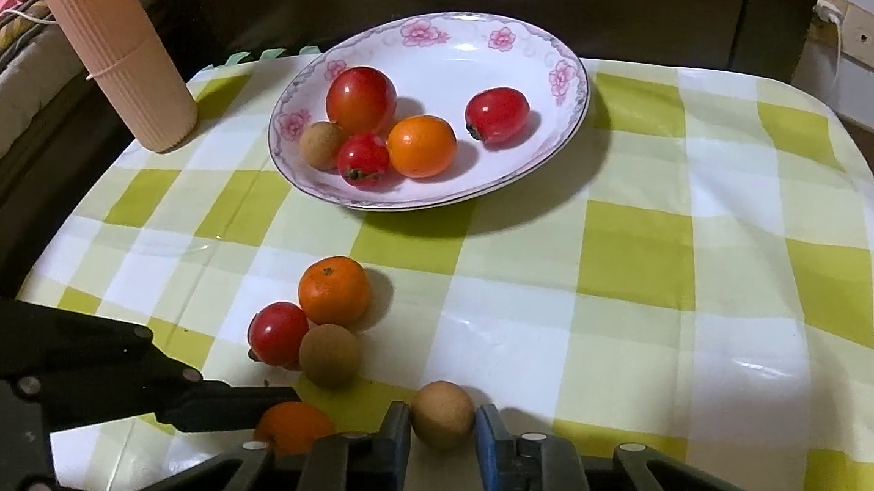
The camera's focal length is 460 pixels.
To separate the beige ribbed cylinder at x=105, y=32 from the brownish fruit at x=441, y=409 by inserting the gripper between them, on which side of the brownish fruit at x=441, y=409 does it enter in the image, right or left?
Left.
Dragging the mouse pointer from the brownish fruit at x=441, y=409 to the beige ribbed cylinder at x=105, y=32 in this image, which way would it move, left or right?
Left.
